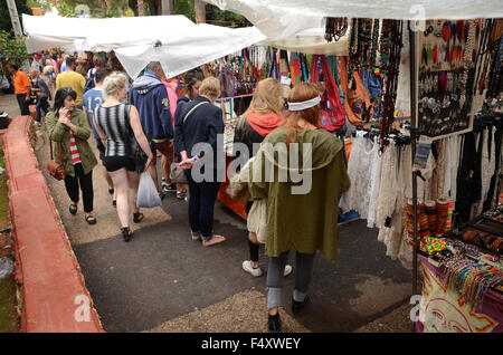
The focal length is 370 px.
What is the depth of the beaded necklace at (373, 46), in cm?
285.7
